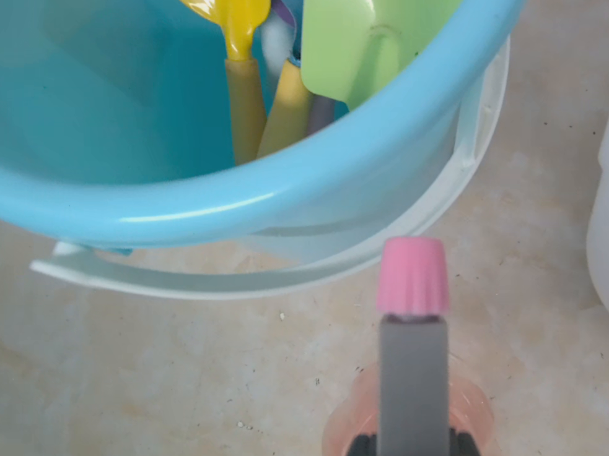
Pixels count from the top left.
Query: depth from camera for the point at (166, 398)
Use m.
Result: 0.297 m
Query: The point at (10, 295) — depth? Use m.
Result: 0.350 m
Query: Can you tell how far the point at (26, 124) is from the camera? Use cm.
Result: 16.7 cm
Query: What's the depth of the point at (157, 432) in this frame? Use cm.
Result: 29.4 cm
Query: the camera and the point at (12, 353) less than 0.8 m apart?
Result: yes
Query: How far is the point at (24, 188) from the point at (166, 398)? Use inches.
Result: 8.0 in
